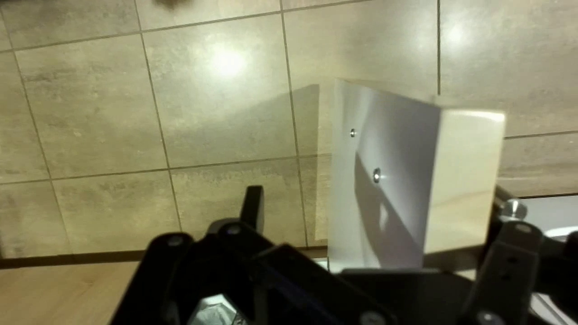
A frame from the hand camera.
<question>When you look at this picture and think about how far things are from the camera, which would you say is nearer, point (436, 78) or point (526, 258)?</question>
<answer>point (526, 258)</answer>
<question>I want to know how far point (142, 101) is from point (436, 78). I need it in centimeters. Just the number.</question>
<answer>73.8</answer>
<question>What's the distance between point (526, 258) and point (214, 143), in centimeters? Just the number.</question>
<answer>83.0</answer>
<question>how far is it point (25, 302) to point (456, 67)
I need it in centimeters. Just the number.</question>
<answer>110.8</answer>
<question>Guess how far point (214, 143) is from the lens. I need it in centimeters. Just the number.</question>
<answer>87.5</answer>
<question>Can you tell if point (142, 101) is more than 200cm away from the camera?</question>
<answer>No</answer>
<question>Depth estimate for point (25, 302), please. I need it in centimeters. Just the number.</question>
<answer>72.4</answer>
<question>For this image, determine the depth of point (456, 67). I need it in centimeters. Just the number.</question>
<answer>78.1</answer>
